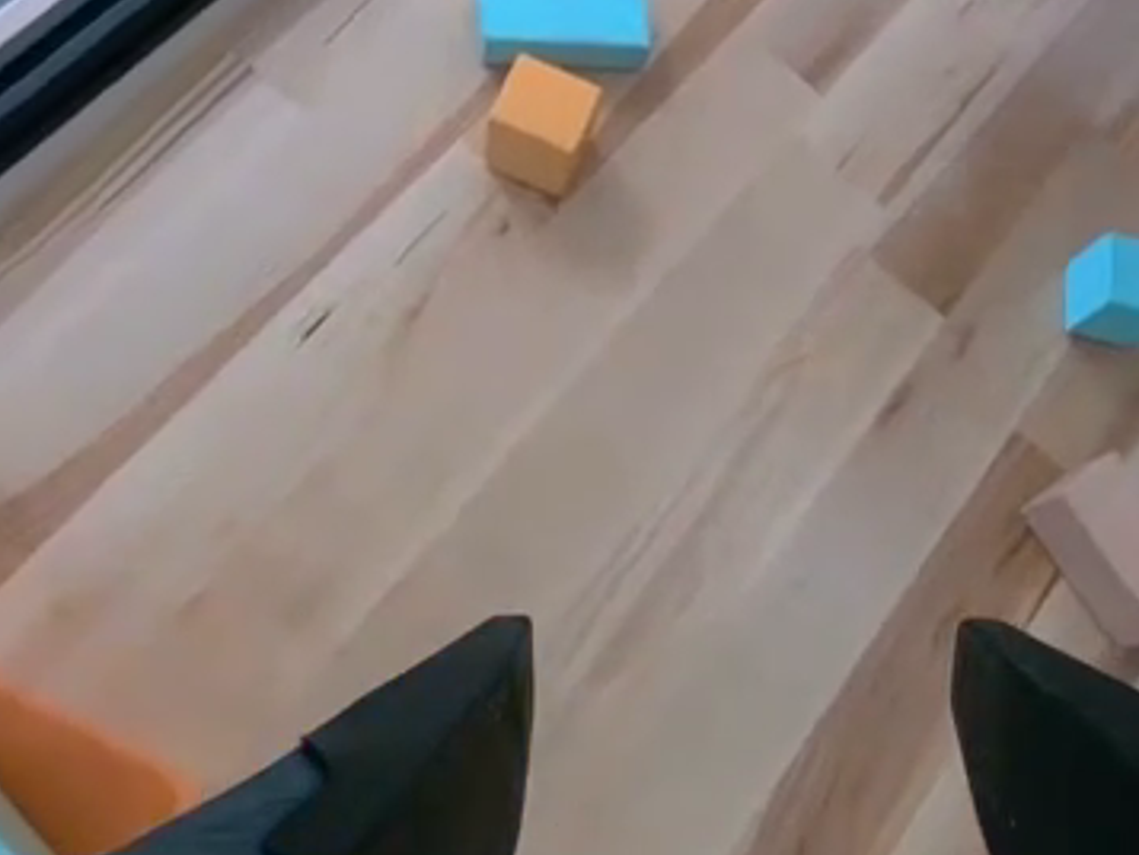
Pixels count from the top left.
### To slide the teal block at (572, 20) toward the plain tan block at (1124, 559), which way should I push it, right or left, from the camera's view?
right

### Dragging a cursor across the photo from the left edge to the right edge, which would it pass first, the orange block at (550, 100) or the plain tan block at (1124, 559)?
the orange block

